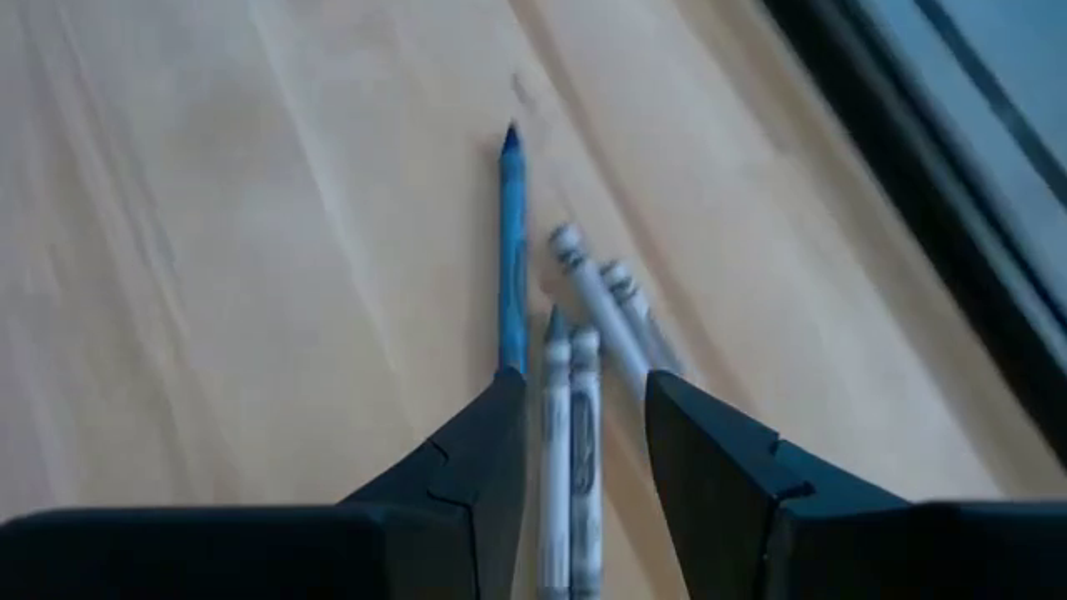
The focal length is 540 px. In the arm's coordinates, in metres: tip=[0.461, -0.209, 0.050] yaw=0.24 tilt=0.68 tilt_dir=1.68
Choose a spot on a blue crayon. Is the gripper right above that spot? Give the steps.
Blue crayon: at (510, 250)
Going straight down, the gripper lands at: (561, 417)
Error right in the picture ≈ -0.016 m
Error up in the picture ≈ 0.051 m
Picture right, in the arm's axes = (cos(yaw), sin(yaw)) = (cos(0.24), sin(0.24)) = (0.971, 0.238)
Picture up, in the arm's axes = (-sin(yaw), cos(yaw)) = (-0.238, 0.971)
Move = error right * picture right + error up * picture up = -0.016 * (0.971, 0.238) + 0.051 * (-0.238, 0.971) = (-0.028, 0.046) m
New position = tip + move = (0.461, -0.209) + (-0.028, 0.046) = (0.433, -0.163) m
Distance to move = sqrt((-0.028)^2 + 0.046^2) = 0.054 m
Lined up (within 0.02 m)? 0.054 >= 0.02, so no
